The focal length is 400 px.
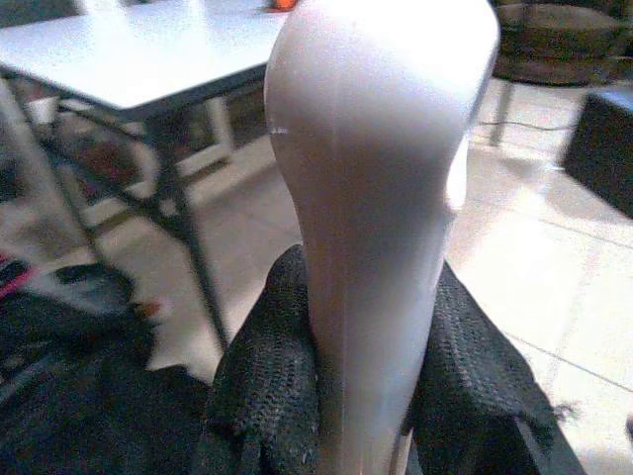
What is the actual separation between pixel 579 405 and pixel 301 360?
3.242 ft

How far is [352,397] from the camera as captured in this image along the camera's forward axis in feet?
0.216

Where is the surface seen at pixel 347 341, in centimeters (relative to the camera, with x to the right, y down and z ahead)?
(0.4, 1.5, 6.0)

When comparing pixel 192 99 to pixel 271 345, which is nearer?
pixel 271 345

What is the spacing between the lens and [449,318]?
66 mm

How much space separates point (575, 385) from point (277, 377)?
1016mm

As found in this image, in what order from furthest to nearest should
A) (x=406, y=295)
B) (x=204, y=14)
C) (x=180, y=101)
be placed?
(x=204, y=14), (x=180, y=101), (x=406, y=295)

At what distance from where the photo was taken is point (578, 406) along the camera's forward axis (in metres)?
0.825

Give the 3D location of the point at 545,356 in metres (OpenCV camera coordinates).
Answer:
(0.513, 0.266, 0.910)

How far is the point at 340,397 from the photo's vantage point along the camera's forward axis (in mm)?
67

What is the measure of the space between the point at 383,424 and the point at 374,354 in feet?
0.056

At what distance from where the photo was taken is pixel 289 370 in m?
0.059

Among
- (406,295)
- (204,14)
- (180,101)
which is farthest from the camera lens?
(204,14)

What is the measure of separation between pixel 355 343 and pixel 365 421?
0.70 inches

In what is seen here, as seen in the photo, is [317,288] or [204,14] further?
[204,14]

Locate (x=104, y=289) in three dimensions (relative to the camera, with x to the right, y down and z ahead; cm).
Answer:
(-47.4, 10.9, 88.1)

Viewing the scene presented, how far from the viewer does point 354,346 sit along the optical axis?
0.198 feet

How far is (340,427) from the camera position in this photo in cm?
7.1

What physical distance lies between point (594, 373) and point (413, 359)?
103.8 cm

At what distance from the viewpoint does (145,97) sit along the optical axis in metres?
0.441

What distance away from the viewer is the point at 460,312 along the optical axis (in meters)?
0.067

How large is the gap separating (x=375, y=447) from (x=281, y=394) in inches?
1.10
